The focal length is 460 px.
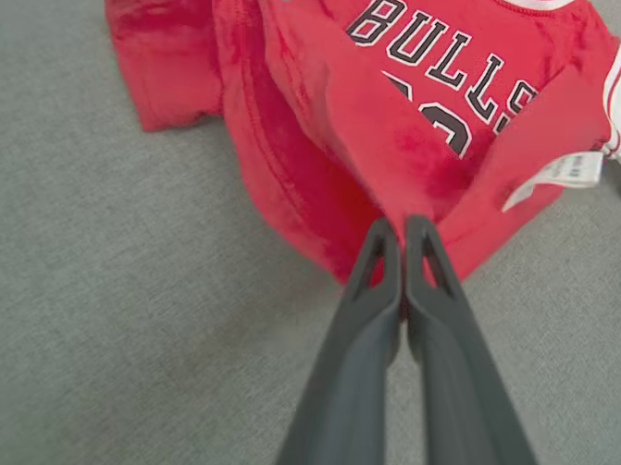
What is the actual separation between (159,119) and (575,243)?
27.5 centimetres

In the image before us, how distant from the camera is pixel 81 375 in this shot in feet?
0.751

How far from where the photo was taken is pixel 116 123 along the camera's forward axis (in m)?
0.275

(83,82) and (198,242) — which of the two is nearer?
(198,242)

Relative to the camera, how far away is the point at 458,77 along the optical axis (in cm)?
31.4

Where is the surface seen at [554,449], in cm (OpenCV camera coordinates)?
(14.1, 12.9, 25.2)

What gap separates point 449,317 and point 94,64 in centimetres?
28.3

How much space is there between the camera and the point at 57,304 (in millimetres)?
238

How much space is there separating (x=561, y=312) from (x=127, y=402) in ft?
0.804

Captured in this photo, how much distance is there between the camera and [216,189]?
0.871 ft

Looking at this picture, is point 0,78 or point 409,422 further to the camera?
point 0,78

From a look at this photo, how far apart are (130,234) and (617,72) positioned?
1.233ft

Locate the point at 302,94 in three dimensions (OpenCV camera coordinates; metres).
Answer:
(-0.004, -0.067, 0.223)

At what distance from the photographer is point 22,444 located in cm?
21.9

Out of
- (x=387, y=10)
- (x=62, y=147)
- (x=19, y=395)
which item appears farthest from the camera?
(x=387, y=10)

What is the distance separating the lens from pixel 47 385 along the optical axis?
8.91 inches

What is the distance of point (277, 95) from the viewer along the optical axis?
9.39 inches
